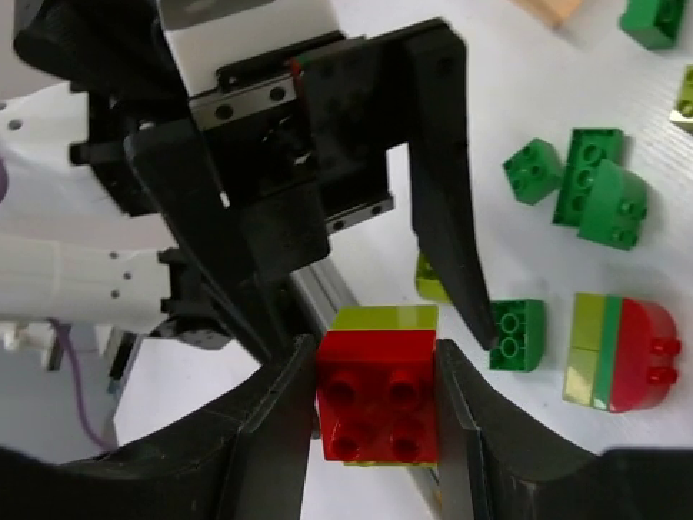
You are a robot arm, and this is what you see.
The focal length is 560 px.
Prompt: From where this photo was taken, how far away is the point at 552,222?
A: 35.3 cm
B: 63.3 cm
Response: A: 35.3 cm

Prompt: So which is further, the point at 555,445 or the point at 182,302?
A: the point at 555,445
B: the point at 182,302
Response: B: the point at 182,302

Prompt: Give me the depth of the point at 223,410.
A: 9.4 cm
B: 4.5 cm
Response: A: 9.4 cm

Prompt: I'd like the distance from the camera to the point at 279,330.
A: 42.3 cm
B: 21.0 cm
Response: B: 21.0 cm

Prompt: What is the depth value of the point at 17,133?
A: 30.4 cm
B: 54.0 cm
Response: A: 30.4 cm

